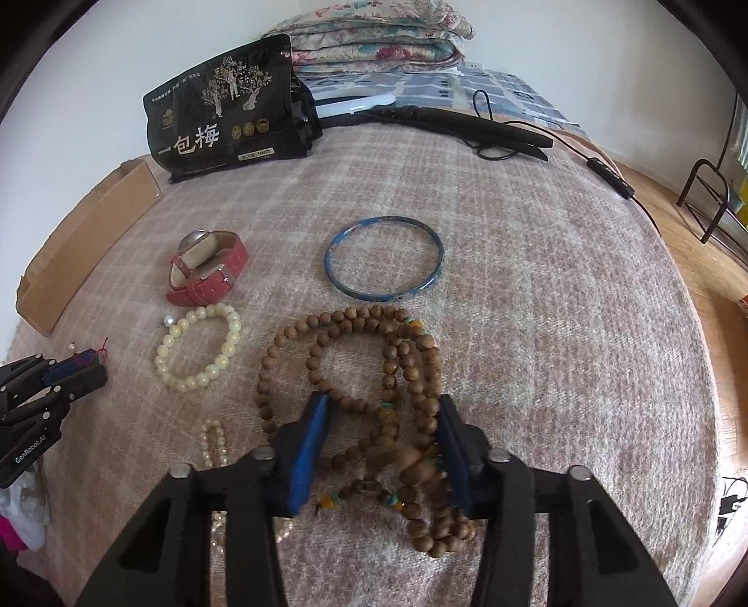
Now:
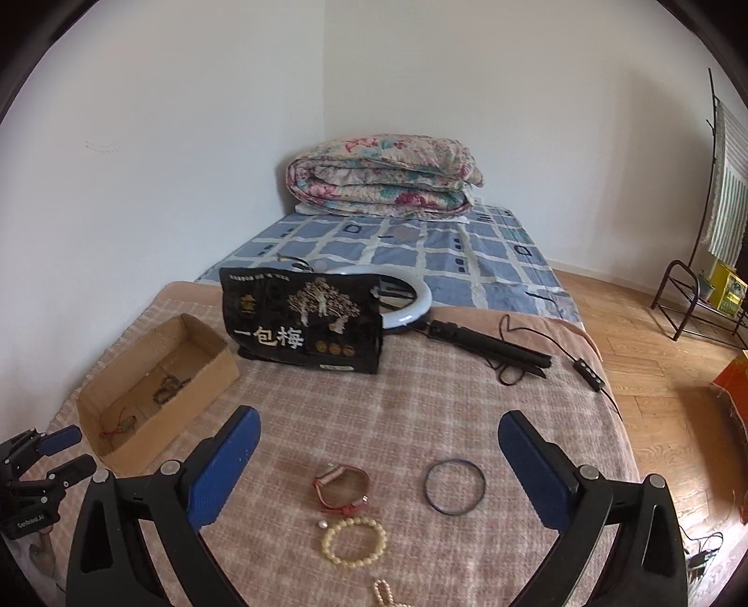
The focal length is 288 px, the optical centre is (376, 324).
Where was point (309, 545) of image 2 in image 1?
[148, 356]
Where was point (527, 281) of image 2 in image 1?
[524, 109]
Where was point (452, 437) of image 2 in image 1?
[392, 197]
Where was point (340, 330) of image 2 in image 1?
[252, 106]
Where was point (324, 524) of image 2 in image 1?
[169, 321]
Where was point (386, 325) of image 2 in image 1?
[326, 113]
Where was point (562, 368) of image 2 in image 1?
[571, 161]
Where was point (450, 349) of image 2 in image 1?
[409, 129]
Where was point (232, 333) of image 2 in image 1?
[158, 158]
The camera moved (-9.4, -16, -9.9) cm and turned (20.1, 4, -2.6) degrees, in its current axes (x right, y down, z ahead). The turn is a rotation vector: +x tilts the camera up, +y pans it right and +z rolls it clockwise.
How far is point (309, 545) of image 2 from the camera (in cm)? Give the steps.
Same point in image 1: (148, 356)
Lens distortion: too large to triangulate
Depth ~ 21.8 cm
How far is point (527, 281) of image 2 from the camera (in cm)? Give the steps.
Same point in image 1: (524, 109)
Lens distortion: too large to triangulate
Depth ~ 68.4 cm
